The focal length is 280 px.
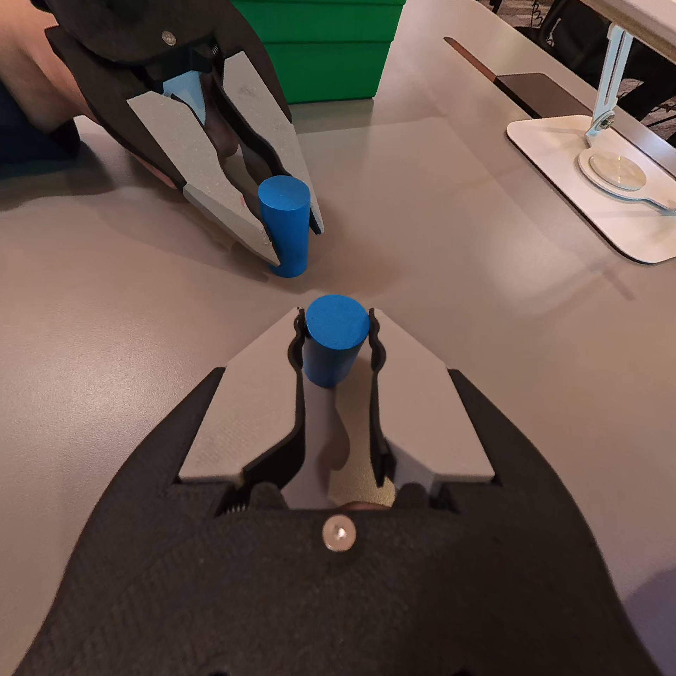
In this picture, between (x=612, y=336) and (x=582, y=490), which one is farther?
(x=612, y=336)

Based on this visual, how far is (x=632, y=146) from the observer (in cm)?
35.6

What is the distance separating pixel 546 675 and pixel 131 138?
0.212m

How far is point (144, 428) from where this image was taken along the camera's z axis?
6.03 inches

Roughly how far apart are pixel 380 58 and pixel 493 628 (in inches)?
16.62

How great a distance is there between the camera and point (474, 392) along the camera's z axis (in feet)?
0.278

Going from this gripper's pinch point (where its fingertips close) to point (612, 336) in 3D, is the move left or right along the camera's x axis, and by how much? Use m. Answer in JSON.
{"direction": "right", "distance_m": 0.218}

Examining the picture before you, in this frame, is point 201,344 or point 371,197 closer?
point 201,344

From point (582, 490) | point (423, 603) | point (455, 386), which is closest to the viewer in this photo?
point (423, 603)

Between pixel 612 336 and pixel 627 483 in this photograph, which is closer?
pixel 627 483

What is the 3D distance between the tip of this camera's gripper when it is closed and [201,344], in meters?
0.091

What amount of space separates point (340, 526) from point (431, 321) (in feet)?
0.581

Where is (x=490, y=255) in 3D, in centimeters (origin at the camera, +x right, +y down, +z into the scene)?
(13.3, -7.2, 24.7)

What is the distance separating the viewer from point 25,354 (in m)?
0.161

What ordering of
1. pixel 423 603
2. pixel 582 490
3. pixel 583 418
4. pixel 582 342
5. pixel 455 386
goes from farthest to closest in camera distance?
pixel 582 342 → pixel 583 418 → pixel 582 490 → pixel 455 386 → pixel 423 603

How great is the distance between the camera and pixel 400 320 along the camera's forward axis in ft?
0.674

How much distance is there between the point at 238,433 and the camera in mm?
72

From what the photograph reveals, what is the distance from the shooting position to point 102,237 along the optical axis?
0.202 m

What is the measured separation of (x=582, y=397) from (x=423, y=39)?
54.8 cm

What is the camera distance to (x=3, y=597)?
119mm

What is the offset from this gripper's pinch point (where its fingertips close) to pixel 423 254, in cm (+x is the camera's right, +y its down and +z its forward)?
(7.2, -5.6, 8.4)

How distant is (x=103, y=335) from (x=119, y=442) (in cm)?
6.7

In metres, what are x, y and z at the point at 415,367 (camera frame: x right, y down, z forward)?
(0.026, 0.010, 0.094)

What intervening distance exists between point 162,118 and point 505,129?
1.257ft

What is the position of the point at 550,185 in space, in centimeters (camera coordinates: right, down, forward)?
(22.8, -16.4, 30.5)

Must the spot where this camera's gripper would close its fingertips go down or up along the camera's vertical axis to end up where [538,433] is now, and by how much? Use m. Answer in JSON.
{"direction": "down", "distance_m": 0.076}

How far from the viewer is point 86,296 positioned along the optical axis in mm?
181
